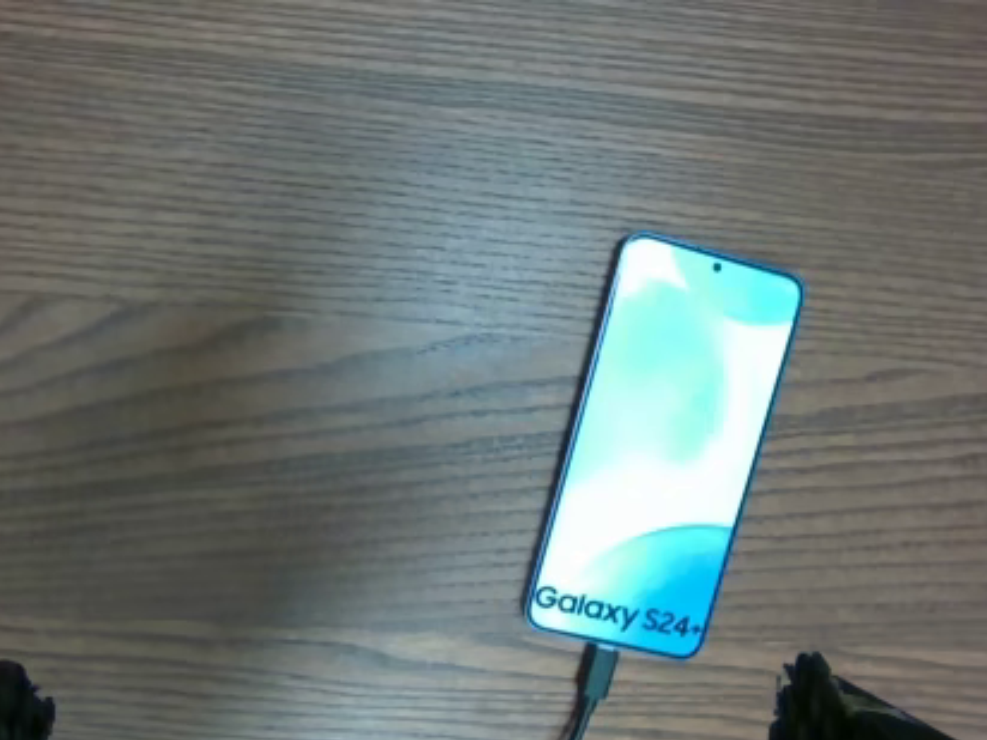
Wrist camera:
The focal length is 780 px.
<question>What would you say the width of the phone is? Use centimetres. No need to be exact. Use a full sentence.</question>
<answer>The estimated width of the phone is 7 cm.</answer>
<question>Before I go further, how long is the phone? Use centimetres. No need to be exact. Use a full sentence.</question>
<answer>Lengthwise, the phone comes in at around 16 cm.</answer>
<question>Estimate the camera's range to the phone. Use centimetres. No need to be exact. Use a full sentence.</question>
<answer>The phone sits 30 cm from the camera.</answer>
